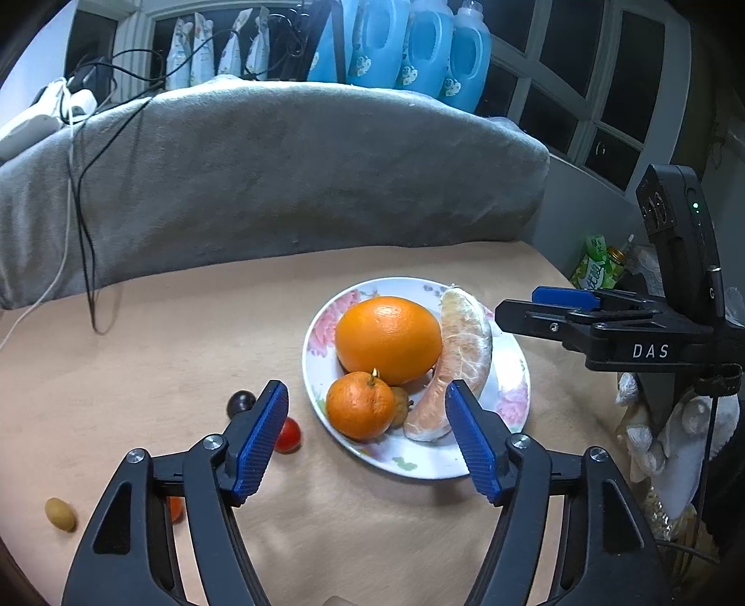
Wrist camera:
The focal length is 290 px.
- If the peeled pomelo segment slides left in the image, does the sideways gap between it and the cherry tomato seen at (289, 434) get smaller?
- yes
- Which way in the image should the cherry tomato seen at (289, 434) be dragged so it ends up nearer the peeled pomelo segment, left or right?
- right
